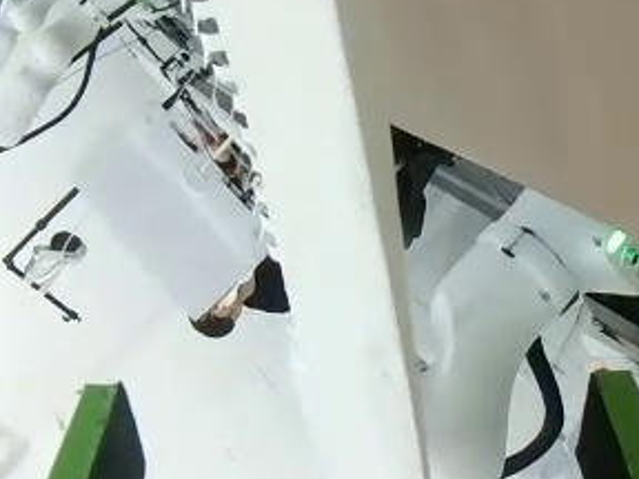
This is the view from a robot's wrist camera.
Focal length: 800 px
Query: Farther one, the point at x=87, y=349 or the point at x=487, y=1? Answer in JSON.
Result: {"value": "point at x=87, y=349"}
Query: Let me know the depth of the point at x=214, y=446. In meters, please. Answer in JSON.
Result: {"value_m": 2.63}
Query: Which is more close to camera, the point at x=3, y=140 or the point at x=92, y=313? Answer in JSON.
Result: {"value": "point at x=3, y=140"}
Query: For this image, determine the depth of the point at x=63, y=229. In meters, please. Answer in JSON.
Result: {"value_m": 2.50}
Query: From where this photo was taken, how far away is the point at x=29, y=256 (meters)? Answer in JSON.
Result: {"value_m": 2.50}
